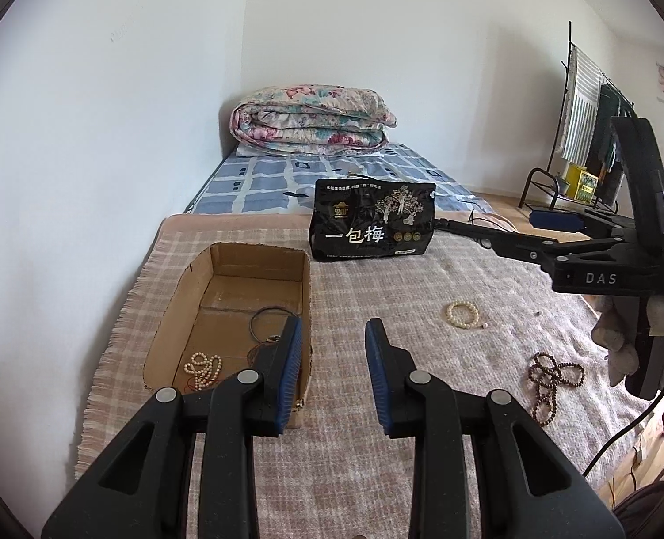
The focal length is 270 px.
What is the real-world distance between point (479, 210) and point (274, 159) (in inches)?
32.52

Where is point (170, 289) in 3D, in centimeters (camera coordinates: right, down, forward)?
(-26.9, 3.6, 39.8)

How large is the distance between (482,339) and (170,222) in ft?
2.152

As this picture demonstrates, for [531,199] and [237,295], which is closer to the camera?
[237,295]

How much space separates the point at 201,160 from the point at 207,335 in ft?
2.314

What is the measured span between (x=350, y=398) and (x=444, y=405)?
25.2 centimetres

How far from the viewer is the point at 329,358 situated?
1.096 feet

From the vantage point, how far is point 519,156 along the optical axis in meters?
1.730

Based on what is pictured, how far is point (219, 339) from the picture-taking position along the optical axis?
1.085 ft

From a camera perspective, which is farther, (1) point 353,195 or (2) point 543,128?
(2) point 543,128

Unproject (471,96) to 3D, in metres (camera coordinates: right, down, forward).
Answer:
(0.970, -1.190, 1.426)

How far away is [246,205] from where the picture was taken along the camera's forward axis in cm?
69.1

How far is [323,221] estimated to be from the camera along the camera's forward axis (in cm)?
45.5

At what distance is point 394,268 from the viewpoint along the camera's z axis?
0.494 m

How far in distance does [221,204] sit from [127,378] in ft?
1.766

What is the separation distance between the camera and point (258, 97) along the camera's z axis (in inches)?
36.36

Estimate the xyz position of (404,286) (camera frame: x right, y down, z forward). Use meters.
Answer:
(0.124, 0.029, 0.455)

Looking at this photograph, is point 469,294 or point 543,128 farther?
point 543,128

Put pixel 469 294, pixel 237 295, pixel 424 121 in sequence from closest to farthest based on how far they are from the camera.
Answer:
pixel 237 295, pixel 469 294, pixel 424 121

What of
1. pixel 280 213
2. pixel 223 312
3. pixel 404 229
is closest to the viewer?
pixel 223 312

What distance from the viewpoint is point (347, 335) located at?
0.368 meters

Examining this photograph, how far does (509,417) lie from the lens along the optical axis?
5.6 cm

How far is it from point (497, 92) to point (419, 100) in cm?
68.3
